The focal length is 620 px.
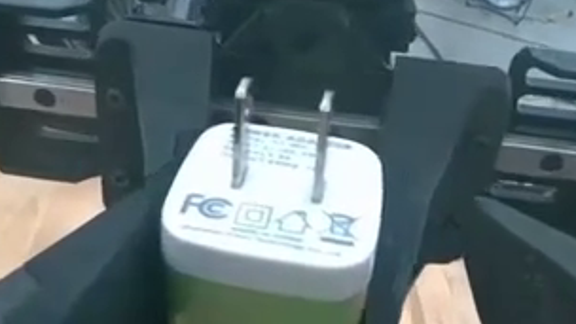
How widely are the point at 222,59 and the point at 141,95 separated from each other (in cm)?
3.7

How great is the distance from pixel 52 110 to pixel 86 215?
0.312 m

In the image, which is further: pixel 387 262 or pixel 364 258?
pixel 387 262

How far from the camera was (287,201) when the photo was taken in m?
0.094

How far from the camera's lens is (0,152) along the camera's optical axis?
0.187m

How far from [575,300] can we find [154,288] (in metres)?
0.061

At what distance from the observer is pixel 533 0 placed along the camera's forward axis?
15.856 feet

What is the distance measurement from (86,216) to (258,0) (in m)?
0.340

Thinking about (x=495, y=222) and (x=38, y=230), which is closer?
(x=495, y=222)

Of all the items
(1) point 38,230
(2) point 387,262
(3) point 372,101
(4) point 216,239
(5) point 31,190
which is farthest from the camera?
(5) point 31,190

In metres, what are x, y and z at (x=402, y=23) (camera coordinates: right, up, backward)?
(0.033, 0.040, -0.178)

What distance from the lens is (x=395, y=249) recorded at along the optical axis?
0.421 ft

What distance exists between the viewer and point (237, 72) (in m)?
0.174

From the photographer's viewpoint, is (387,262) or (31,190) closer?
(387,262)

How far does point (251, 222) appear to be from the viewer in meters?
0.091

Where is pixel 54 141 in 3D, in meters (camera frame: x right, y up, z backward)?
(-0.071, 0.006, -0.185)

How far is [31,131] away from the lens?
0.184 meters

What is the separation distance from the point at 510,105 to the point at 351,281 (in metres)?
0.085

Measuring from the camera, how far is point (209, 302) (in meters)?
0.094

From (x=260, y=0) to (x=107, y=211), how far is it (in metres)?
0.098

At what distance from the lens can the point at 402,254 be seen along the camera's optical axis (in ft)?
0.422

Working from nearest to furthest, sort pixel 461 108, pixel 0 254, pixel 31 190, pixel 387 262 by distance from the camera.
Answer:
1. pixel 387 262
2. pixel 461 108
3. pixel 0 254
4. pixel 31 190

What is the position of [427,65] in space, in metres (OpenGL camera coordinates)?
(0.034, 0.024, -0.151)
